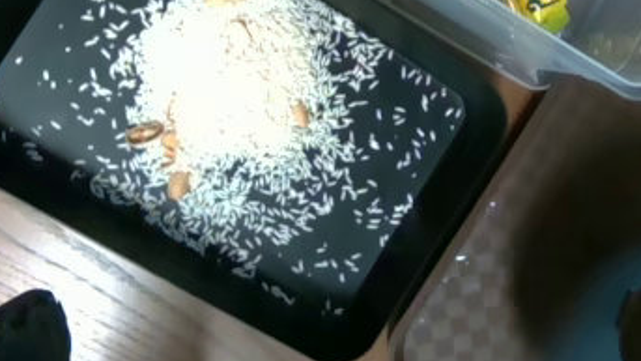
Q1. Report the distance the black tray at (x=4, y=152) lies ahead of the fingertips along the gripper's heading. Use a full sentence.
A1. Looking down the gripper's axis, the fingertips are behind the black tray by 21.9 centimetres.

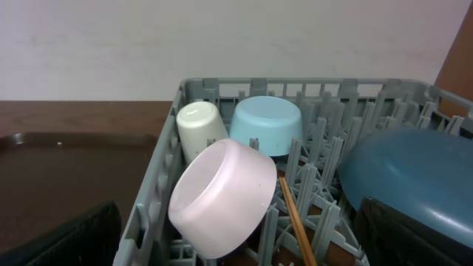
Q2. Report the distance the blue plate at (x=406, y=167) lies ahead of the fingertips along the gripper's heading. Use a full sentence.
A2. Looking down the gripper's axis, the fingertips are behind the blue plate at (x=406, y=167) by 11.7 centimetres.

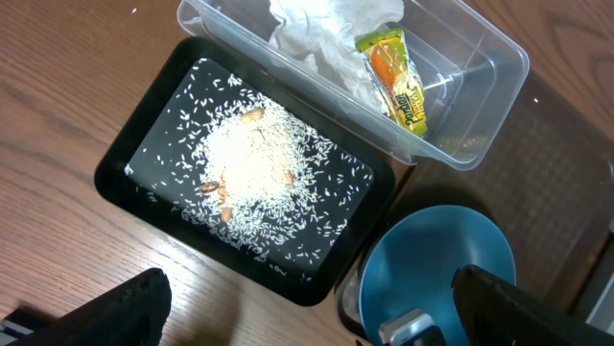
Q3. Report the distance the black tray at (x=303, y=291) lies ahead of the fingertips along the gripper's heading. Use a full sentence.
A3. Looking down the gripper's axis, the fingertips are behind the black tray by 20.2 centimetres.

